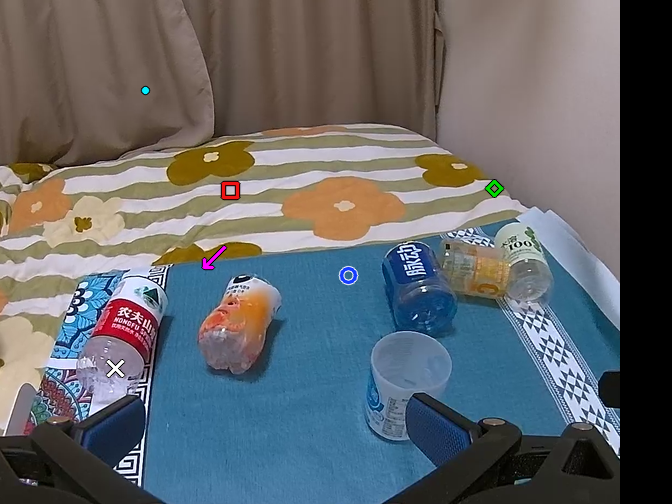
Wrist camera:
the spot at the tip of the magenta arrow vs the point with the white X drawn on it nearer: the point with the white X drawn on it
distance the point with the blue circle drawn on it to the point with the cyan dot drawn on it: 44.7 inches
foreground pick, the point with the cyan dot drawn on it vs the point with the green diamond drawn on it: the point with the green diamond drawn on it
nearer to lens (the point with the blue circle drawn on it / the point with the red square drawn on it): the point with the blue circle drawn on it
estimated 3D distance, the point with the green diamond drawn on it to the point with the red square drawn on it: 26.8 inches
